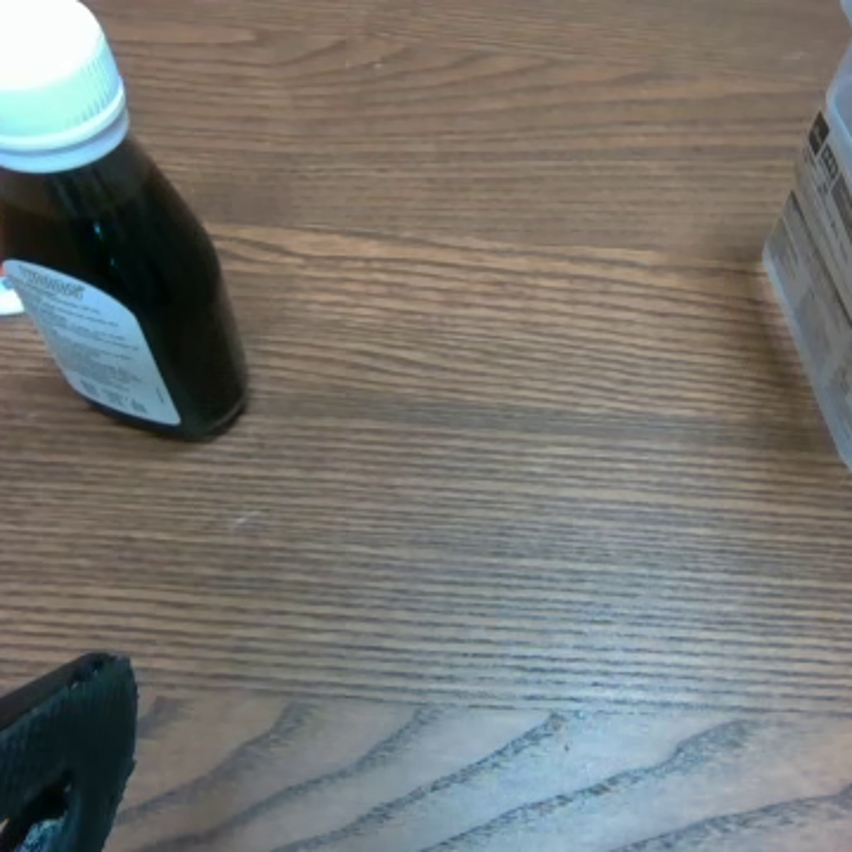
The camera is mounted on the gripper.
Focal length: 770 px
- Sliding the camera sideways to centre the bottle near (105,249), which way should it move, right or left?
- left
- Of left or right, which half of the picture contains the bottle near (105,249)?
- left
